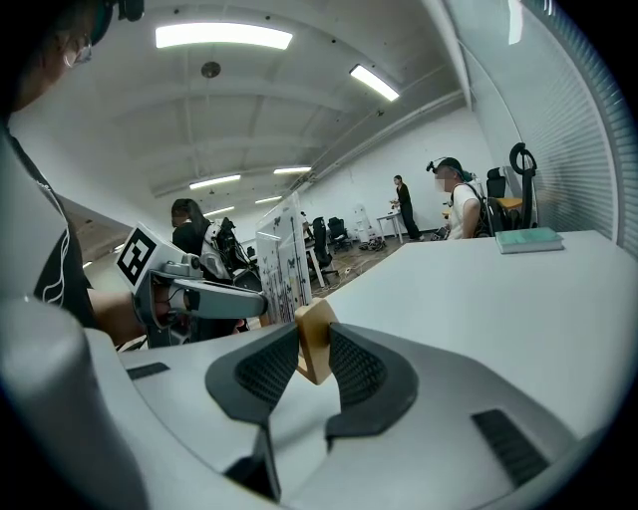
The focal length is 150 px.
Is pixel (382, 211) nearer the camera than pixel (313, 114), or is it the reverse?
pixel (313, 114)
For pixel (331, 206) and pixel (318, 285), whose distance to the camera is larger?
pixel (331, 206)
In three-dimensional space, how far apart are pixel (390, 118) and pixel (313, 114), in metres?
1.86 m
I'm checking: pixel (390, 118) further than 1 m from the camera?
yep
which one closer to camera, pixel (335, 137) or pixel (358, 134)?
pixel (358, 134)
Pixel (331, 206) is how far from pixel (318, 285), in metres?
3.81 m
